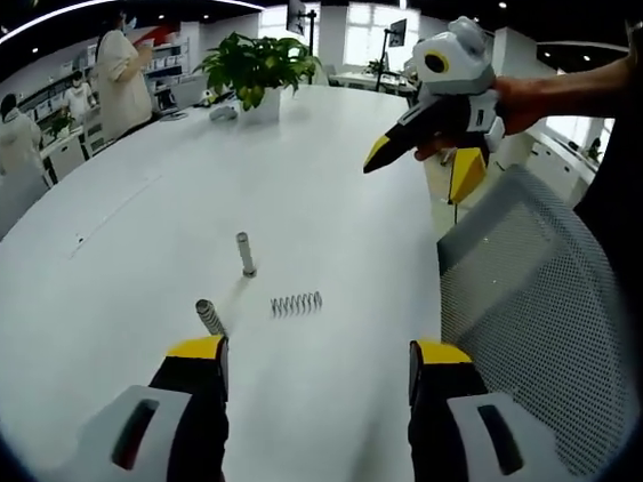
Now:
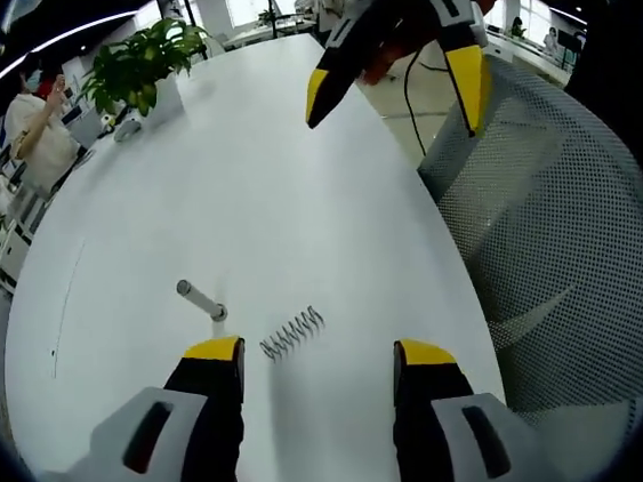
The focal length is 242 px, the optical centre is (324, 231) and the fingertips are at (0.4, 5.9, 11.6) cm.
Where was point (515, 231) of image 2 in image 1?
[502, 321]
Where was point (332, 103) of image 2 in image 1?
[384, 163]
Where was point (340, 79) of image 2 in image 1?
[396, 148]
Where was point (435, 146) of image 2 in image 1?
[456, 229]
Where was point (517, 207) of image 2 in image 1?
[508, 301]
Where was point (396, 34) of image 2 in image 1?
[450, 129]
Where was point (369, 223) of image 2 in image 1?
[384, 262]
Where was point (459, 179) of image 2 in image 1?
[466, 261]
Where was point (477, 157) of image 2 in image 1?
[484, 246]
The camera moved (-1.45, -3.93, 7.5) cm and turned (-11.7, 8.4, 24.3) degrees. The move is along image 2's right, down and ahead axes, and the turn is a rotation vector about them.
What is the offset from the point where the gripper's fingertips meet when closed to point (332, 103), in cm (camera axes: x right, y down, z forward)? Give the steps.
Match in image 1: (384, 163)
Lens distortion: too large to triangulate
Depth ≈ 16.9 cm
Right of the camera ≈ 0.7 cm
Down from the camera ≈ -10.0 cm
Offset = (right, down, depth) - fingertips = (0.7, -10.0, 16.9) - (0.4, 5.9, 11.6) = (0.3, -15.9, 5.3) cm
Would the fingertips close on that exact spot? no
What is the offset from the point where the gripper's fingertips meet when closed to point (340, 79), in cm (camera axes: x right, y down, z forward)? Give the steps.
Match in image 1: (396, 148)
Lens distortion: too large to triangulate
Depth ≈ 15.9 cm
Right of the camera ≈ 1.3 cm
Down from the camera ≈ -11.7 cm
Offset = (right, down, depth) - fingertips = (1.3, -11.7, 15.9) - (0.4, 5.9, 11.6) = (0.9, -17.6, 4.3) cm
Would the fingertips close on that exact spot? no
